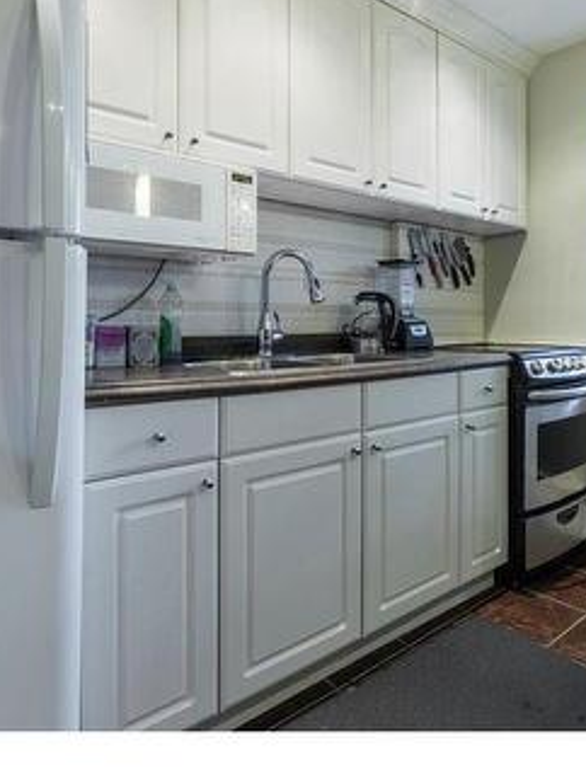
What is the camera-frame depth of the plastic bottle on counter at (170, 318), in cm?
184.4
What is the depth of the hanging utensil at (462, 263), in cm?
292.2
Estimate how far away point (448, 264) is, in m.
2.849
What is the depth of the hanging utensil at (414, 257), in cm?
268.9
